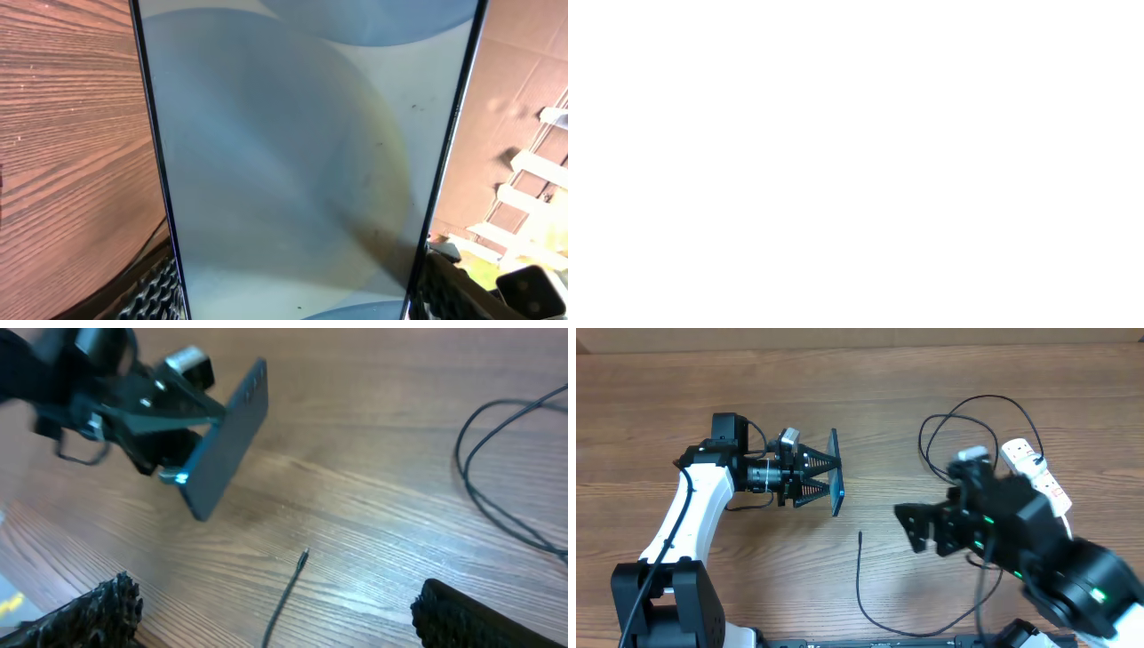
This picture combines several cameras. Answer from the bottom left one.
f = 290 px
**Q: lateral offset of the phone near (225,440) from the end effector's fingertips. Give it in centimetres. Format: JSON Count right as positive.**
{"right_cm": -5}

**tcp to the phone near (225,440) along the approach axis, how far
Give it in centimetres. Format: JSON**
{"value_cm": 17}

